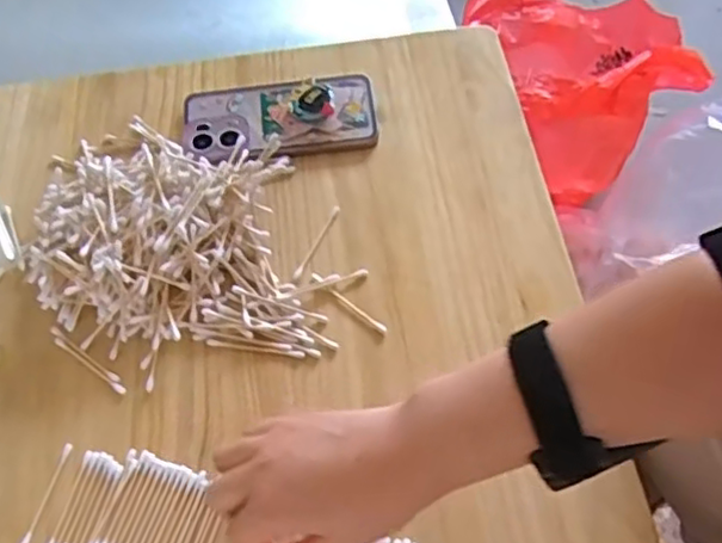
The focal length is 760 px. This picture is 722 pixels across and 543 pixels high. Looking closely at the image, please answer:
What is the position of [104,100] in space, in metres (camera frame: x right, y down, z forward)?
(-0.228, -0.152, 0.664)

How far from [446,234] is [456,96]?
14.7cm

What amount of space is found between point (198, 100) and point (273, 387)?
27.6 centimetres

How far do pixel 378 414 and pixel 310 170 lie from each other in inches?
10.60

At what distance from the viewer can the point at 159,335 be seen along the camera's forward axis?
52.8 centimetres

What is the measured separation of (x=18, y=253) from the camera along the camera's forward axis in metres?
0.567

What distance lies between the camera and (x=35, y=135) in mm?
649

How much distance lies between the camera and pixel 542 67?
1252 millimetres

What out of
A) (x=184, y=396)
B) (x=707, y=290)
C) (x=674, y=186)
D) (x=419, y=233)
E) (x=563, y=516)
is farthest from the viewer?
(x=674, y=186)

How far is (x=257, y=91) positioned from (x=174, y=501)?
1.159 feet

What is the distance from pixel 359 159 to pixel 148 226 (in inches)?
7.16

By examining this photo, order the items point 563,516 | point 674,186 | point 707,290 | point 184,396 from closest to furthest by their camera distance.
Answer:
point 707,290
point 563,516
point 184,396
point 674,186

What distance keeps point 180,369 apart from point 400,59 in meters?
0.341

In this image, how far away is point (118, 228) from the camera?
53.8cm

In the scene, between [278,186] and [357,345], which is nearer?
[357,345]

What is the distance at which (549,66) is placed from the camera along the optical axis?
1.245 meters

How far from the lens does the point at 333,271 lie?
0.563m

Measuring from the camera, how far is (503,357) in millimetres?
382

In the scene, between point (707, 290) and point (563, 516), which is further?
point (563, 516)

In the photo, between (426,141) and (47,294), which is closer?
(47,294)

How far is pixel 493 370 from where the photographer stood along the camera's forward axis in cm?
38.0

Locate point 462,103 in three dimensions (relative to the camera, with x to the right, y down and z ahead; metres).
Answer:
(0.086, -0.143, 0.656)

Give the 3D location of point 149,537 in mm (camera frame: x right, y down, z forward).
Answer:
(-131, 165, 462)
